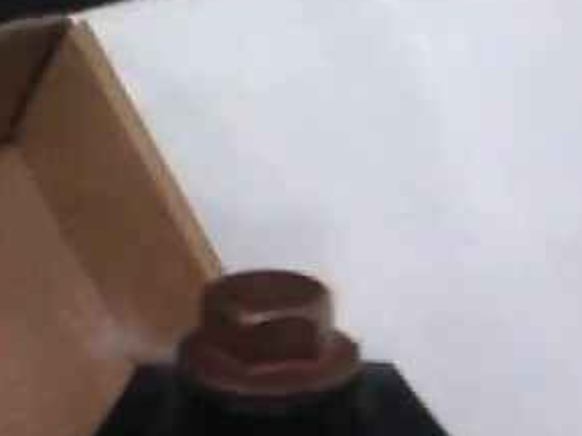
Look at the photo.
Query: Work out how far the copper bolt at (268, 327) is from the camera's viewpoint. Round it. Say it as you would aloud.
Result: Ten centimetres.
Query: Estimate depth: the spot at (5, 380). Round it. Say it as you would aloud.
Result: Twenty centimetres.
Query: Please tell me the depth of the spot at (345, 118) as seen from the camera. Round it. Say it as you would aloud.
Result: Twenty-six centimetres.
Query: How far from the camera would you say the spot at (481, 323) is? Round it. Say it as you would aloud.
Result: Twenty-five centimetres.
